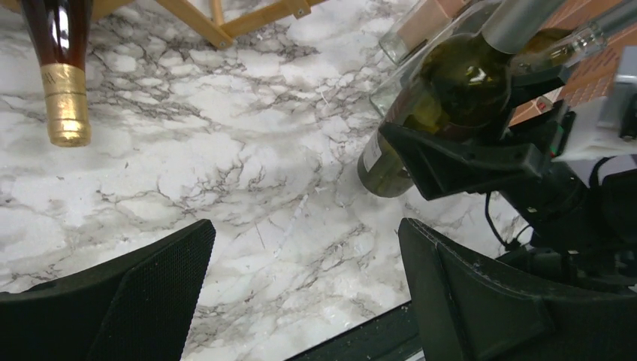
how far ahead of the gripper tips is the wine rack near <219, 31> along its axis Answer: 30 cm
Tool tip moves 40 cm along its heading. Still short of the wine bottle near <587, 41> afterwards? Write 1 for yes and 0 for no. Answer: 0
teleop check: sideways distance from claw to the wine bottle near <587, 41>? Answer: right 26 cm
